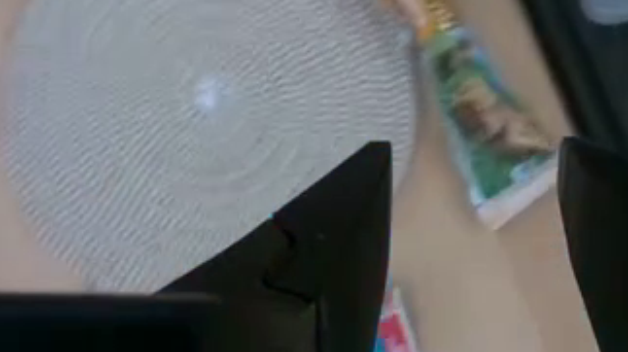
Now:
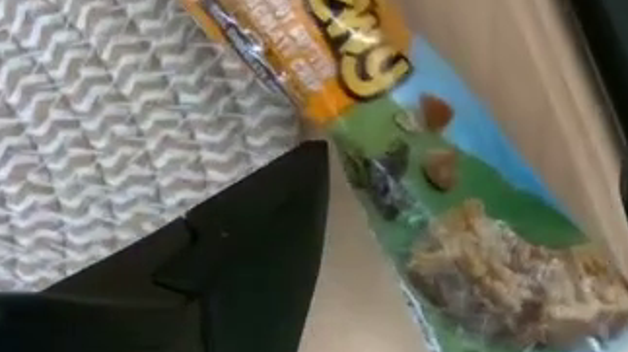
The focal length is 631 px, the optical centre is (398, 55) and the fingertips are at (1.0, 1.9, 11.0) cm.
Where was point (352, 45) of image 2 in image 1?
[437, 12]
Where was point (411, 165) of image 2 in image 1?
[454, 58]
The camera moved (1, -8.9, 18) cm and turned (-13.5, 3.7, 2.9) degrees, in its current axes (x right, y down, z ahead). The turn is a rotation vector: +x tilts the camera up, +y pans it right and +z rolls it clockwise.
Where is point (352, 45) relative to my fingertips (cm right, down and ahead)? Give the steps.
In image 1: (437, 12)
Lens distortion: small
Without the rotation = (437, 12) rotated by (13.5, -3.7, -2.9) degrees = (391, -143)
Disparity in y = -143 − 45 = -188 px
Pixels from centre = -143 − 55 = -198 px
Depth = (focal length × move down − pixels from centre × move ahead) ÷ disparity = (631 × (-8.9) − (-198) × 18) ÷ (-188) = (-5615.9 − (-3564)) ÷ (-188) = -2051.9 ÷ (-188) = 10.9 cm
Right of the camera = (x − centre x) × depth ÷ focal length = (352 − 398) × 10.9 ÷ 631 = -0.8 cm
Down from the camera = (y − centre y) × depth ÷ focal length = (45 − 55) × 10.9 ÷ 631 = -0.2 cm
From the fingertips = (right, down, depth) − fingertips = (-0.8, -0.2, 10.9) − (1.0, 1.9, 11.0) = (-1.8, -2.1, -0.1) cm
If I closed now, would that point be between the fingertips? no
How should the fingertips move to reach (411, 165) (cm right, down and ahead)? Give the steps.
In image 1: (454, 58)
Lens distortion: small
Without the rotation = (454, 58) rotated by (13.5, -3.7, -2.9) degrees = (410, -95)
Disparity in y = -95 − 165 = -260 px
Pixels from centre = -95 − 55 = -150 px
Depth = (focal length × move down − pixels from centre × move ahead) ÷ disparity = (631 × (-8.9) − (-150) × 18) ÷ (-260) = (-5615.9 − (-2700)) ÷ (-260) = -2915.9 ÷ (-260) = 11.2 cm
Right of the camera = (x − centre x) × depth ÷ focal length = (411 − 398) × 11.2 ÷ 631 = 0.2 cm
Down from the camera = (y − centre y) × depth ÷ focal length = (165 − 55) × 11.2 ÷ 631 = 2.0 cm
From the fingertips = (right, down, depth) − fingertips = (0.2, 2.0, 11.2) − (1.0, 1.9, 11.0) = (-0.8, 0.1, 0.2) cm
If I closed now, would that point be between the fingertips? yes
